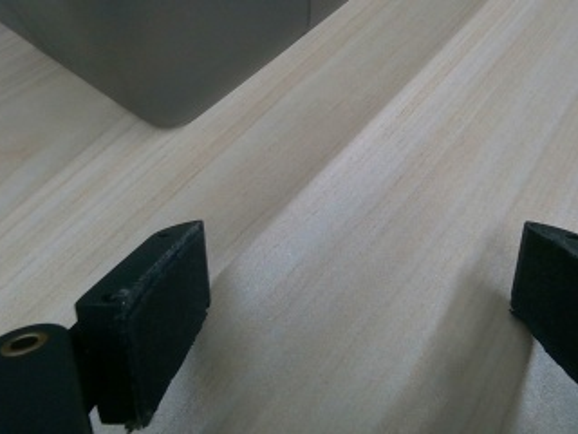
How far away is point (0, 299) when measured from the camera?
0.112 metres

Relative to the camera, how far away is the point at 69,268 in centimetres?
11.5

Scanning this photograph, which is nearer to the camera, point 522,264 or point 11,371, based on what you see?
point 11,371

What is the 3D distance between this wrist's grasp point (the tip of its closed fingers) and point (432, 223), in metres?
0.022

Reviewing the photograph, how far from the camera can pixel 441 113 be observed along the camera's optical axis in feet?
0.431

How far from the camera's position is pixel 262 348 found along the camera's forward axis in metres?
0.100

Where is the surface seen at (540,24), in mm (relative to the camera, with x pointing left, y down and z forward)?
(-103, -79, 150)

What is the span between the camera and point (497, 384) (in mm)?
91

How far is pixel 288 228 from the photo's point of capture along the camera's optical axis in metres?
0.115

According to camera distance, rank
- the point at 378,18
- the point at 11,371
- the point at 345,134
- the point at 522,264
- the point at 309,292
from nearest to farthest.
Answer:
the point at 11,371
the point at 522,264
the point at 309,292
the point at 345,134
the point at 378,18

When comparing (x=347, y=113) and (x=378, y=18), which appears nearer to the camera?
(x=347, y=113)

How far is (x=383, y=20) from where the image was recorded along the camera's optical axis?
156 mm

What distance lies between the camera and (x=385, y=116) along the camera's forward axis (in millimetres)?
133

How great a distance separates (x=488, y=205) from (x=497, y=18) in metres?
0.091

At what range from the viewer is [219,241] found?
0.378ft

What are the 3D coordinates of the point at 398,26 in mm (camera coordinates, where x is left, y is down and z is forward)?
(-44, -77, 154)

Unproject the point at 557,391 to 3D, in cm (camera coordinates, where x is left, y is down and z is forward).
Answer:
(-6.5, 4.2, 8.9)

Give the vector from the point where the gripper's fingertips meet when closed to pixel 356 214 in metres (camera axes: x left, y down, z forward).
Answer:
(0.000, -0.008, 0.004)

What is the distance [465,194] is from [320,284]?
0.053m

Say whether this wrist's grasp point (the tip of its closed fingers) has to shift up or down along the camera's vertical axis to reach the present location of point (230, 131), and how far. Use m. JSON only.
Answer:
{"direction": "up", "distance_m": 0.036}

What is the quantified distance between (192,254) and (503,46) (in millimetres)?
142

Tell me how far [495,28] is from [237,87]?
4.19 inches

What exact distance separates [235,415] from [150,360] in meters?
0.036

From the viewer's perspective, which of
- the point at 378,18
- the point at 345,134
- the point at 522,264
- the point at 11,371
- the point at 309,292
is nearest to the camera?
the point at 11,371

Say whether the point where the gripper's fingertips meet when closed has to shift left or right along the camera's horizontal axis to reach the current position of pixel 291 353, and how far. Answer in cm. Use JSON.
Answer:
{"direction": "left", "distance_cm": 2.0}

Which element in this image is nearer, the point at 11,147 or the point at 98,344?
the point at 98,344

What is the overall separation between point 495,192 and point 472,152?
0.016m
